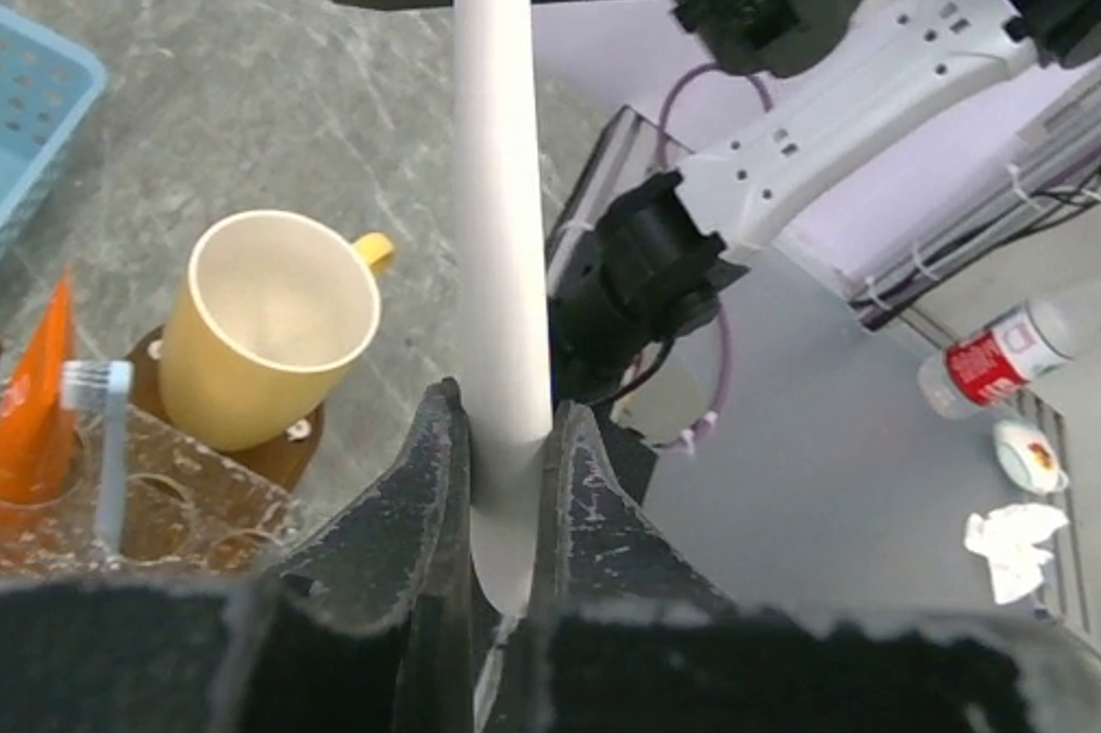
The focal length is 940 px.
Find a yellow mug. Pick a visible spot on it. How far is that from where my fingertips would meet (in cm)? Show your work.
Where the fingertips would meet: at (527, 419), depth ≈ 14.9 cm
Yellow mug: at (277, 314), depth ≈ 43.7 cm
Forward = object depth - fingertip depth = 43.7 - 14.9 = 28.8 cm
Right of the fingertips ≈ -12.8 cm
Down from the fingertips ≈ -1.5 cm
Straight-line distance = sqrt(forward^2 + right^2 + down^2) = sqrt(28.8^2 + (-12.8)^2 + (-1.5)^2) = 31.6 cm
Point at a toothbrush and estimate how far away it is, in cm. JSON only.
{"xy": [96, 379], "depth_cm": 24.9}
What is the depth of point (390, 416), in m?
0.544
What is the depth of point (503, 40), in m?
0.124
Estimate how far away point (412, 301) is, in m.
0.602
